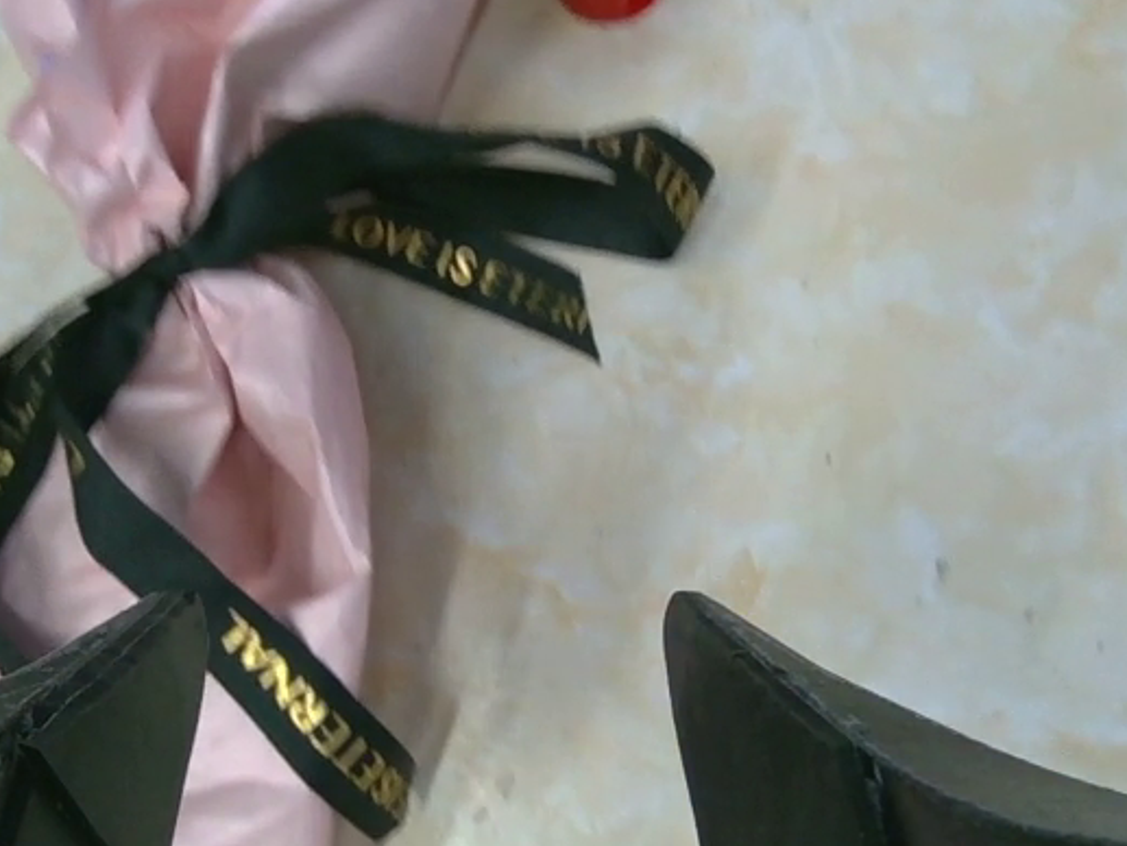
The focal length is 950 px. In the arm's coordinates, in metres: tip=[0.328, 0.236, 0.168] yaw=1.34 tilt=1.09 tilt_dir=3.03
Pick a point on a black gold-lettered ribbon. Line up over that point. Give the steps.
Black gold-lettered ribbon: pixel (408, 197)
Spot straight below the gripper: (547, 647)
Gap right in the image ≈ -0.039 m
Gap up in the image ≈ 0.144 m
Image right, in the arm's axes = (cos(yaw), sin(yaw)) = (cos(1.34), sin(1.34)) = (0.229, 0.973)
Image up, in the arm's axes = (-sin(yaw), cos(yaw)) = (-0.973, 0.229)
Move = gap right × image right + gap up × image up = -0.039 × (0.229, 0.973) + 0.144 × (-0.973, 0.229) = (-0.149, -0.005) m
New position = tip + move = (0.328, 0.236) + (-0.149, -0.005) = (0.179, 0.231) m
Length of the move = √((-0.149)² + (-0.005)²) = 0.149 m
Lined up already (within 0.02 m)? 0.149 ≥ 0.02, so no
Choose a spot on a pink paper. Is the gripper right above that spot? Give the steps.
Pink paper: pixel (190, 49)
Spot straight below the gripper: (547, 647)
Gap right in the image ≈ -0.076 m
Gap up in the image ≈ 0.150 m
Image right, in the arm's axes = (cos(yaw), sin(yaw)) = (cos(1.34), sin(1.34)) = (0.229, 0.973)
Image up, in the arm's axes = (-sin(yaw), cos(yaw)) = (-0.973, 0.229)
Move = gap right × image right + gap up × image up = -0.076 × (0.229, 0.973) + 0.150 × (-0.973, 0.229) = (-0.163, -0.040) m
New position = tip + move = (0.328, 0.236) + (-0.163, -0.040) = (0.165, 0.196) m
Length of the move = √((-0.163)² + (-0.040)²) = 0.168 m
Lined up (within 0.02 m)? 0.168 ≥ 0.02, so no
